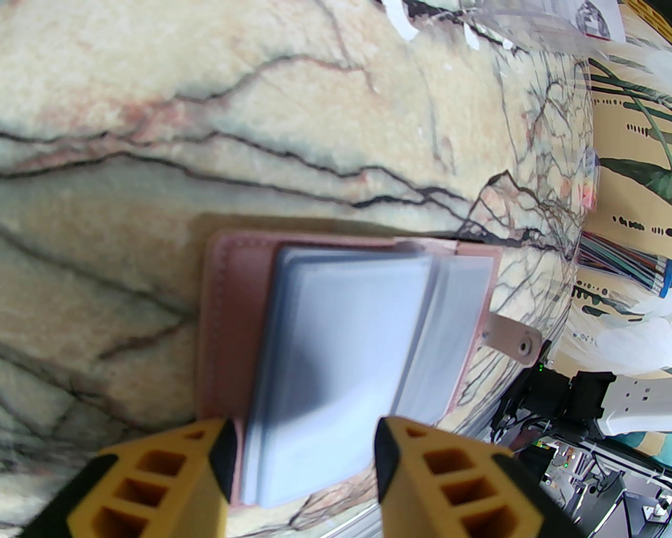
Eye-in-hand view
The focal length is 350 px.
So which is further, point x=437, y=515 or point x=301, y=510? -> Point x=301, y=510
Compare point x=415, y=414 with point x=231, y=392: which one is closer to the camera? -> Point x=231, y=392
Need depth of point x=197, y=417 from the camera. [centimeters] -> 8.6 cm
Point x=307, y=135 — depth (centimeters)? -> 8.6 cm
In this picture, how far from the camera is point x=409, y=398 (centimeters)? -> 13.9 cm
Tell me the distance between point x=437, y=515 and point x=409, y=398. [centimeters] -> 9.8 cm
